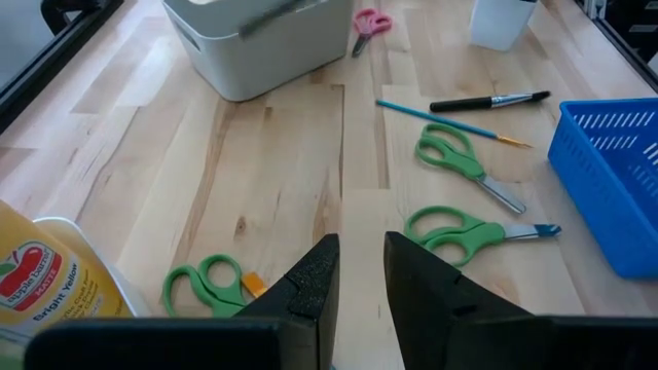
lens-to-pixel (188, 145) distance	336 mm
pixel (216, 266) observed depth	256 mm
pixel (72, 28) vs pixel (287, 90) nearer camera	Pixel (287, 90)
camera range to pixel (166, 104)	376 mm
